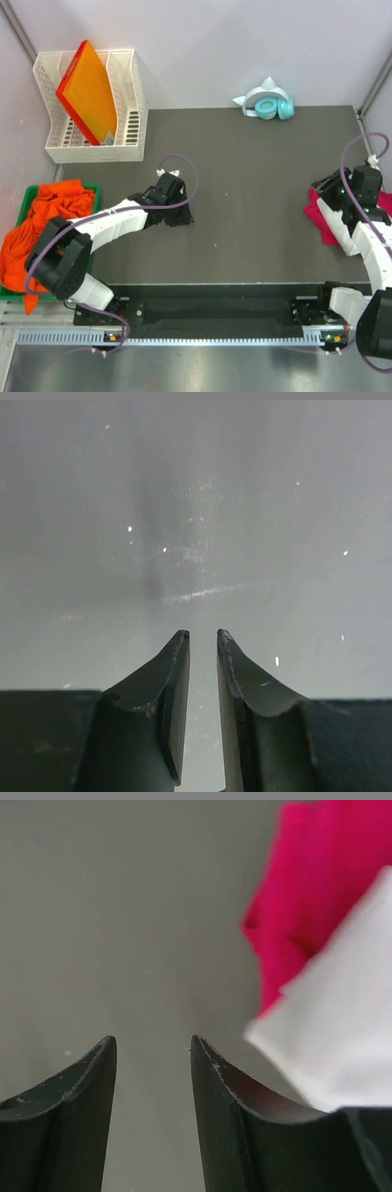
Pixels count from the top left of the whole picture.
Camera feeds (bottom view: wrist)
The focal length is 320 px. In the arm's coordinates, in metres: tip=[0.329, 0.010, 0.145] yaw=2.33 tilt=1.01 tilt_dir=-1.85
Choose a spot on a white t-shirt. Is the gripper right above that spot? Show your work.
White t-shirt: at (358, 1005)
Going straight down, the gripper lands at: (257, 1017)
Gap right in the picture ≈ 0.074 m
Gap up in the picture ≈ 0.017 m
Picture right, in the arm's axes = (cos(yaw), sin(yaw)) = (cos(2.33), sin(2.33)) = (-0.688, 0.725)
Picture up, in the arm's axes = (-sin(yaw), cos(yaw)) = (-0.725, -0.688)
Move = gap right · picture right + gap up · picture up = 0.074 · (-0.688, 0.725) + 0.017 · (-0.725, -0.688) = (-0.063, 0.042) m
Target = tip + move = (0.329, 0.010) + (-0.063, 0.042) = (0.266, 0.052) m
Distance to move = √((-0.063)² + 0.042²) = 0.076 m
Lined up (within 0.02 m)? 0.076 ≥ 0.02, so no
